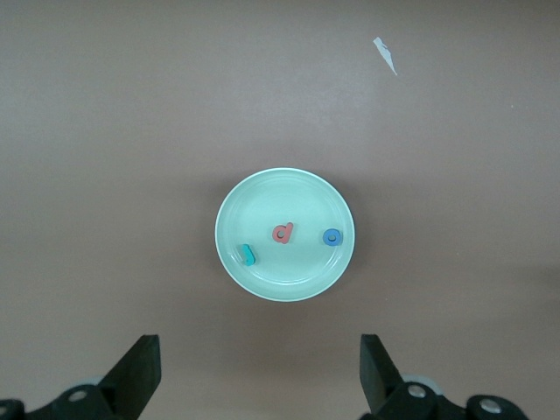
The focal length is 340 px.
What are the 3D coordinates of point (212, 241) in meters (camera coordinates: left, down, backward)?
(0.106, 0.043, -0.513)

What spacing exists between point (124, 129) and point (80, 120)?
2.61 inches

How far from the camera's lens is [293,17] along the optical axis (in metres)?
0.443

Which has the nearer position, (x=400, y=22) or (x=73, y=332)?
(x=400, y=22)

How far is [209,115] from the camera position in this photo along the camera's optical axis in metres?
0.475

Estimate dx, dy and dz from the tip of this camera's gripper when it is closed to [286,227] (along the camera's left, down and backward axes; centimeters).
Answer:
(-1.6, -4.2, -32.9)

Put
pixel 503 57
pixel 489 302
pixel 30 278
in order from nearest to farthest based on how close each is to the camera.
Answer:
pixel 503 57, pixel 489 302, pixel 30 278

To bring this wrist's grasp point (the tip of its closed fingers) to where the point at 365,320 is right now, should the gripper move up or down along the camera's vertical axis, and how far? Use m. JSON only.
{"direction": "down", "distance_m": 0.103}

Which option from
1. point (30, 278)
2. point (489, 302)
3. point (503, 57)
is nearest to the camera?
point (503, 57)

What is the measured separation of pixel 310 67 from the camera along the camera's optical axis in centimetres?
45.4

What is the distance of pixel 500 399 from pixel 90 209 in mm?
553

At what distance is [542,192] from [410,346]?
0.293 meters

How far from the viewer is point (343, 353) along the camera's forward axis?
53.6 centimetres

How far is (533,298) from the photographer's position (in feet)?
1.639

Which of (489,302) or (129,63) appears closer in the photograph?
(129,63)

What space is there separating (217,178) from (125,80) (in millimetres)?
187

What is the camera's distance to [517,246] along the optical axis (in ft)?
1.592

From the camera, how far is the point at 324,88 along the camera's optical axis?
458mm

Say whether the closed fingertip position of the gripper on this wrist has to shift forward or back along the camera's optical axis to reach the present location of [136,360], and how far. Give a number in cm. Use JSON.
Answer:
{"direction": "back", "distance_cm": 3.8}

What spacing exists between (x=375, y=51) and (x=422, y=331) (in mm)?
414

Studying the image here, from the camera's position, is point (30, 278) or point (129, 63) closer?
point (129, 63)

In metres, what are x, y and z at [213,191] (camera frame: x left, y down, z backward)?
(0.101, -0.033, -0.497)

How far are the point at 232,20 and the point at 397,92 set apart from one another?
0.241m

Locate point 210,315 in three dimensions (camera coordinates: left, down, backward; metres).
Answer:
(0.115, 0.162, -0.539)

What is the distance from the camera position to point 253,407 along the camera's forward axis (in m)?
0.568

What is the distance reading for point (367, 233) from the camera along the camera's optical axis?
19.50 inches

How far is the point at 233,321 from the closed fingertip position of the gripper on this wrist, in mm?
396
